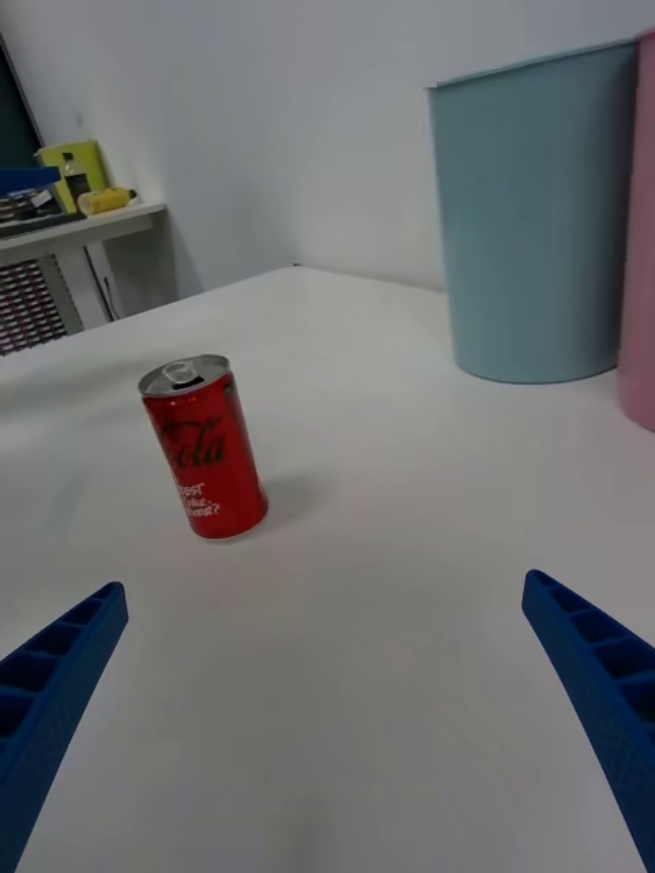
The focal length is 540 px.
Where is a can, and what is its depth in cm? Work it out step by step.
Location: (205, 449)
Edge pixels: (179, 359), (232, 536)
Size in the image = √((232 − 179)² + (536 − 359)²) = 185 px
Real size ≈ 11.0 cm
Distance = focal length × real size / size in the image = 540 × 11.0 / 185 = 32.1 cm
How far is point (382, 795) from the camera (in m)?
0.19
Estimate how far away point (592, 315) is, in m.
0.40
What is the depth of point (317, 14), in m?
0.71
